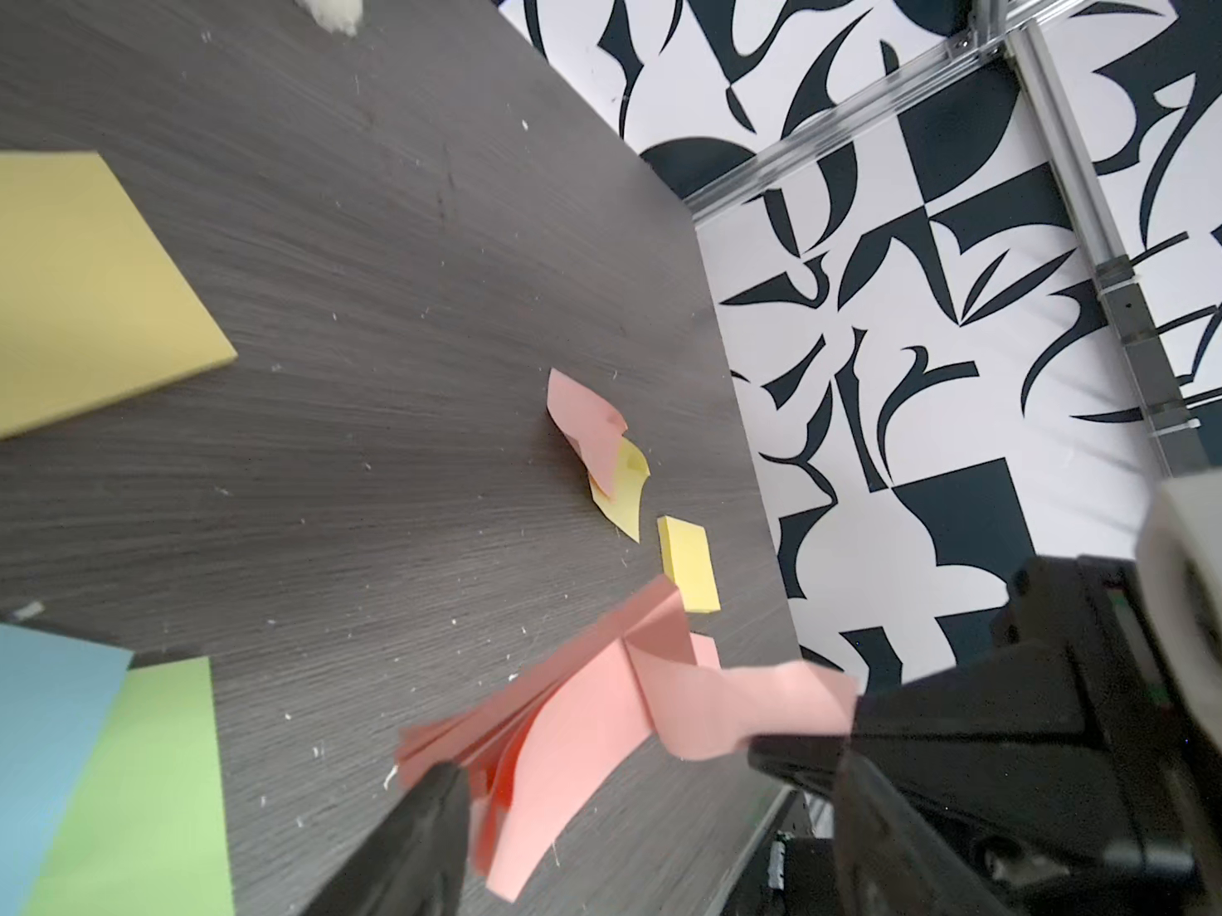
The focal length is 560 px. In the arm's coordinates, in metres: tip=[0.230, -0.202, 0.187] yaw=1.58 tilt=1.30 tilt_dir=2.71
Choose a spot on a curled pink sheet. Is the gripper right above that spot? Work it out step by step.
Curled pink sheet: at (593, 426)
Where the gripper would land: (197, 832)
Gap right in the picture ≈ 0.164 m
Gap up in the picture ≈ 0.252 m
Picture right, in the arm's axes = (cos(yaw), sin(yaw)) = (cos(1.58), sin(1.58)) = (-0.009, 1.000)
Picture up, in the arm's axes = (-sin(yaw), cos(yaw)) = (-1.000, -0.009)
Move = gap right × picture right + gap up × picture up = 0.164 × (-0.009, 1.000) + 0.252 × (-1.000, -0.009) = (-0.253, 0.162) m
Target = tip + move = (0.230, -0.202) + (-0.253, 0.162) = (-0.023, -0.040) m
Distance to move = √((-0.253)² + 0.162²) = 0.300 m
Lined up (within 0.02 m)? 0.300 ≥ 0.02, so no
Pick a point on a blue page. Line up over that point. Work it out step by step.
Blue page: at (7, 717)
Where the gripper would land: (197, 832)
Gap right in the picture ≈ -0.054 m
Gap up in the picture ≈ 0.021 m
Picture right, in the arm's axes = (cos(yaw), sin(yaw)) = (cos(1.58), sin(1.58)) = (-0.009, 1.000)
Picture up, in the arm's axes = (-sin(yaw), cos(yaw)) = (-1.000, -0.009)
Move = gap right × picture right + gap up × picture up = -0.054 × (-0.009, 1.000) + 0.021 × (-1.000, -0.009) = (-0.021, -0.054) m
Target = tip + move = (0.230, -0.202) + (-0.021, -0.054) = (0.209, -0.256) m
Distance to move = √((-0.021)² + (-0.054)²) = 0.058 m
Already lined up (within 0.02 m)? 0.058 ≥ 0.02, so no
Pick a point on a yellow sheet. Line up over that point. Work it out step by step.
Yellow sheet: at (2, 260)
Where the gripper would land: (197, 832)
Gap right in the picture ≈ -0.108 m
Gap up in the picture ≈ 0.132 m
Picture right, in the arm's axes = (cos(yaw), sin(yaw)) = (cos(1.58), sin(1.58)) = (-0.009, 1.000)
Picture up, in the arm's axes = (-sin(yaw), cos(yaw)) = (-1.000, -0.009)
Move = gap right × picture right + gap up × picture up = -0.108 × (-0.009, 1.000) + 0.132 × (-1.000, -0.009) = (-0.131, -0.109) m
Target = tip + move = (0.230, -0.202) + (-0.131, -0.109) = (0.099, -0.311) m
Distance to move = √((-0.131)² + (-0.109)²) = 0.170 m
Already lined up (within 0.02 m)? 0.170 ≥ 0.02, so no
